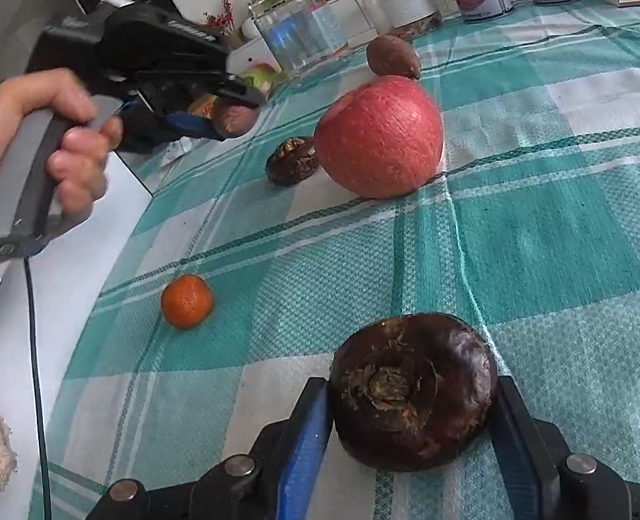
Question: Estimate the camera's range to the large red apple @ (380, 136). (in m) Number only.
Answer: 0.179

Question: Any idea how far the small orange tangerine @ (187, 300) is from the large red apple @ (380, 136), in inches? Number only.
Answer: 5.3

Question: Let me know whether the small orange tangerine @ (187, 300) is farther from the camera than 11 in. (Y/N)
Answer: N

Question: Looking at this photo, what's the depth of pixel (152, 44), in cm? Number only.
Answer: 20.0

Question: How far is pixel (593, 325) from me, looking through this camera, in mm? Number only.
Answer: 107

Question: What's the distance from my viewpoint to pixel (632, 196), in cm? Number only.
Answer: 13.0

